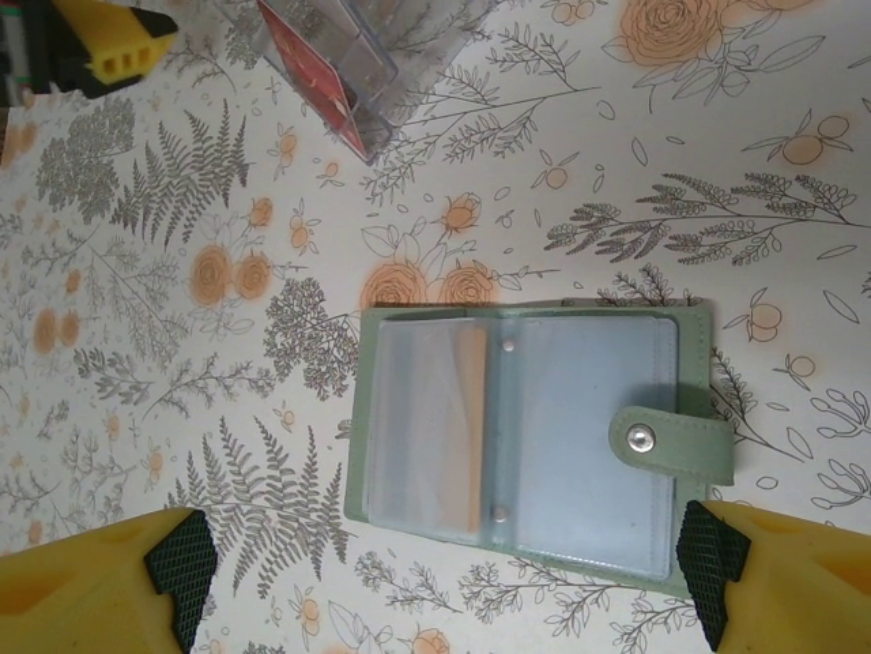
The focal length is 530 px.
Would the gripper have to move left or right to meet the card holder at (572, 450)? right
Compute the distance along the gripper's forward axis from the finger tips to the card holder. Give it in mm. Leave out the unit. 96
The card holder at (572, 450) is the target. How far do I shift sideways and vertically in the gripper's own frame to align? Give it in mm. right: 51; down: 59
